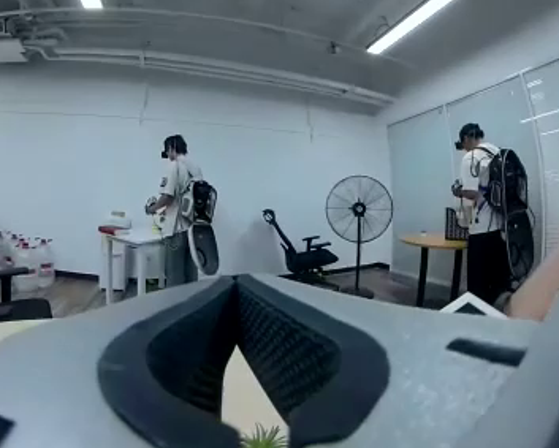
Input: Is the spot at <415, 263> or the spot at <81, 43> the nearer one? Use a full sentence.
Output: Of the spot at <81, 43> and the spot at <415, 263>, the one nearer the lens is the spot at <81, 43>.
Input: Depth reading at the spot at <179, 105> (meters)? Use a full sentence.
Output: In camera coordinates, the spot at <179, 105> has a depth of 2.73 meters.
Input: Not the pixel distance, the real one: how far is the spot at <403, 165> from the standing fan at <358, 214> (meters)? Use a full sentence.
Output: Going straight from the spot at <403, 165> to the standing fan at <358, 214> covers 1.49 meters.
